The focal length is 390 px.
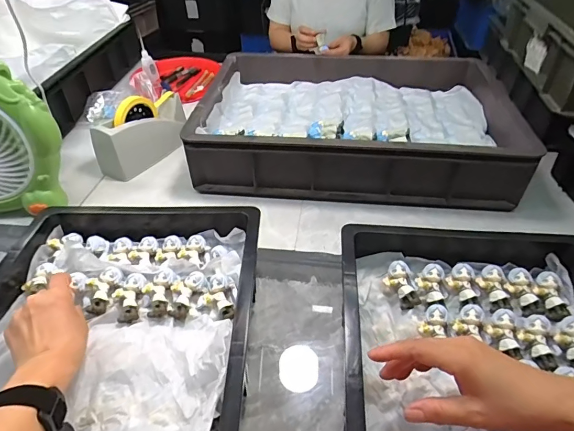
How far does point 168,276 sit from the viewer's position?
47.9 centimetres

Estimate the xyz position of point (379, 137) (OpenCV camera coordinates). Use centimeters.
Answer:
(15.7, -13.2, 65.9)

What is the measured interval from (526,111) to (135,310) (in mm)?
716

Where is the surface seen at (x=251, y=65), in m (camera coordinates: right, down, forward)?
(-0.075, -0.319, 0.827)

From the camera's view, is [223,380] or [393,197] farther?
[393,197]

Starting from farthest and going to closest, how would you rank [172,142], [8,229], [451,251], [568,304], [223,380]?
[172,142] → [8,229] → [451,251] → [568,304] → [223,380]

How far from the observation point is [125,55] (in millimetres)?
999

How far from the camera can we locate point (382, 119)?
713 mm

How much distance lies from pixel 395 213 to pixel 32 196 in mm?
568

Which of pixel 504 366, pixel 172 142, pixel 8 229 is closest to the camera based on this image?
pixel 504 366

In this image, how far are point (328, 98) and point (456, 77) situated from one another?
24.7 cm

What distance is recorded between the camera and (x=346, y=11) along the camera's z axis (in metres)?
1.05

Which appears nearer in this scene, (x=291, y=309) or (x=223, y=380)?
(x=223, y=380)

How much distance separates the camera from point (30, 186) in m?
0.60

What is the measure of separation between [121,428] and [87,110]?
0.69 metres

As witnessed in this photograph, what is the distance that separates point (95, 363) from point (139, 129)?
1.386ft

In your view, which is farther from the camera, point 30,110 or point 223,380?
point 30,110

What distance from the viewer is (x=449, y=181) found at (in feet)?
1.91

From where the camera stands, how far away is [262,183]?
2.130ft

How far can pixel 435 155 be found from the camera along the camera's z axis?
555 mm

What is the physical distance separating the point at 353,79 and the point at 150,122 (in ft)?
1.35

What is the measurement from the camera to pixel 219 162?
25.24 inches

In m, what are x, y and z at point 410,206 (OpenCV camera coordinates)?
(0.201, -0.014, 0.633)
